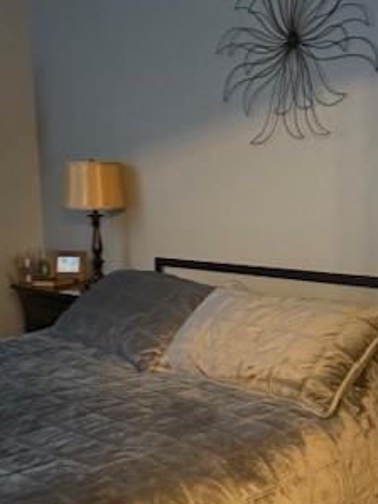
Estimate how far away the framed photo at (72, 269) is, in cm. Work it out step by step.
Opposite edges: (52, 269), (87, 269)
Physical span ≈ 18.9 cm
Apparent span = 87 - 52 = 35 px
Focal length ≈ 740 px
Depth = focal length * physical span / apparent span = 740 * 18.9 / 35 = 399.6 cm
